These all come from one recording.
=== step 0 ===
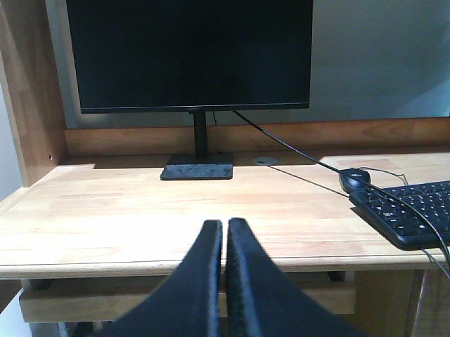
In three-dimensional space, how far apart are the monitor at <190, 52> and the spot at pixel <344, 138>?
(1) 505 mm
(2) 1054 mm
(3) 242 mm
1
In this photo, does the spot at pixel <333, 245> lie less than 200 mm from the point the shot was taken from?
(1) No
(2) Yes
1
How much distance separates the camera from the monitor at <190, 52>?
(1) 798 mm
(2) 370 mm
1
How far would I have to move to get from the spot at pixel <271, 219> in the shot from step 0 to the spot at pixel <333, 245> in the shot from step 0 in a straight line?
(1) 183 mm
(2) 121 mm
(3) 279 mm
2
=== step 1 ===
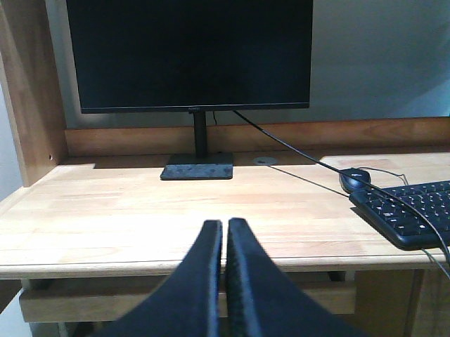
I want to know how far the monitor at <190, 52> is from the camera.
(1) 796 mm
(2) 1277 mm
1
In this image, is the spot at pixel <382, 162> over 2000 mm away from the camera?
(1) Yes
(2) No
2
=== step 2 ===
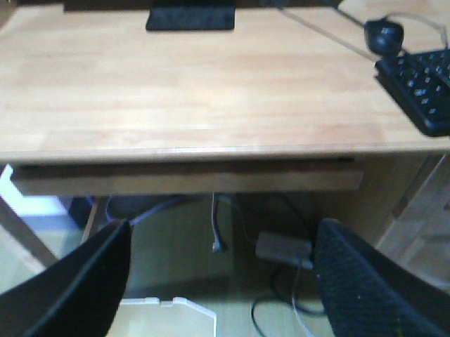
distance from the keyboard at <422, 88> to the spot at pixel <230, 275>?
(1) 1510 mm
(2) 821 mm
2
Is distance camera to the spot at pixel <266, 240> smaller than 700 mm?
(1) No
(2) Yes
1
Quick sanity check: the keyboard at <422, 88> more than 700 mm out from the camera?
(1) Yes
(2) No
2
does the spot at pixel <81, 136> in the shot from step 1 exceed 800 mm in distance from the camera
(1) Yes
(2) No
1
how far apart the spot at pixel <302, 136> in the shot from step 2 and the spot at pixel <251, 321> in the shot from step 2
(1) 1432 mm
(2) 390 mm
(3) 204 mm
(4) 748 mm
4
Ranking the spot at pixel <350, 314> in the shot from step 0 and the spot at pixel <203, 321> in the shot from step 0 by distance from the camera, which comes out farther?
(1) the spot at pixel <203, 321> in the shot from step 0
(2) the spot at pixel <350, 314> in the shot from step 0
2
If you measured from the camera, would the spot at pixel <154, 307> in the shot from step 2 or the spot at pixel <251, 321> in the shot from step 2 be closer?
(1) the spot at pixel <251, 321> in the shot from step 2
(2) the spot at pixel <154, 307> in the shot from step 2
2
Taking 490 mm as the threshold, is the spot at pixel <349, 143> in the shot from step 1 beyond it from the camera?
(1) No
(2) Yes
2
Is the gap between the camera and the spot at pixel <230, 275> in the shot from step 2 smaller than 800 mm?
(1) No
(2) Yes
1
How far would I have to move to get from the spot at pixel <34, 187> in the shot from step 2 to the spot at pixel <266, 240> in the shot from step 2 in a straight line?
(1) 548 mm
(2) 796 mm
2
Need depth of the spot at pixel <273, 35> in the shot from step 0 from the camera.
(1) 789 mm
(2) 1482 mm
1
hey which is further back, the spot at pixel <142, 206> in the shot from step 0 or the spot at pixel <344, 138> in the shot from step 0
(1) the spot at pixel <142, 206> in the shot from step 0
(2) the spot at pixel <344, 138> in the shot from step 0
2
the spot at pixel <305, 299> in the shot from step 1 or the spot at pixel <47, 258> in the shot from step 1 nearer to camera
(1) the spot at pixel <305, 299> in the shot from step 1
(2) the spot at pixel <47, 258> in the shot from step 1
1
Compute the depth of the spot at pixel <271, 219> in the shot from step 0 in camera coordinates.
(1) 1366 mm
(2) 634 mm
2
